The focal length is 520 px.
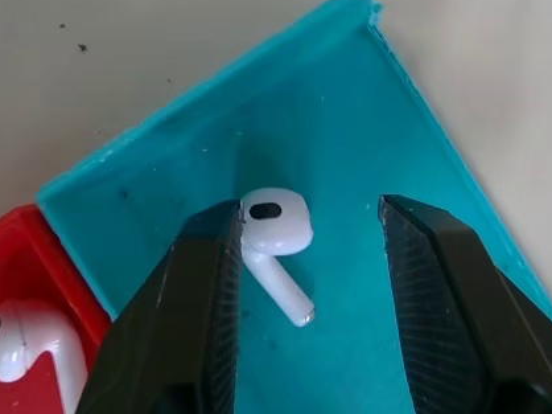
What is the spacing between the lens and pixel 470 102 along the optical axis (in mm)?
131

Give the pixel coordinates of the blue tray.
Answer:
[399, 185]

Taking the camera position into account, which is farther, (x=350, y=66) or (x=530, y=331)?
(x=350, y=66)

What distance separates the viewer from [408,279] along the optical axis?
0.09 m

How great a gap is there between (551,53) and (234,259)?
103 millimetres

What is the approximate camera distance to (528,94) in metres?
0.13

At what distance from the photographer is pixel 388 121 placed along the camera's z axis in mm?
125

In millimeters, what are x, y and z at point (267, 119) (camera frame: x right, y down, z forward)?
(-2, -21, 123)

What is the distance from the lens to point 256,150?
0.12 metres

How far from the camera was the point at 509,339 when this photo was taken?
6.2cm

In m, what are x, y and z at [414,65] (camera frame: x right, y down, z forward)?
(0.035, -0.036, 0.129)

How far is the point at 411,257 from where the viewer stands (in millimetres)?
83

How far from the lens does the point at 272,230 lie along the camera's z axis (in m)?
0.11

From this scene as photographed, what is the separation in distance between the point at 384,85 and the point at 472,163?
0.03 metres

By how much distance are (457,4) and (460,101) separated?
25mm

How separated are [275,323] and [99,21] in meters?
0.09

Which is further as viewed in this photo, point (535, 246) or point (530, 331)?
point (535, 246)
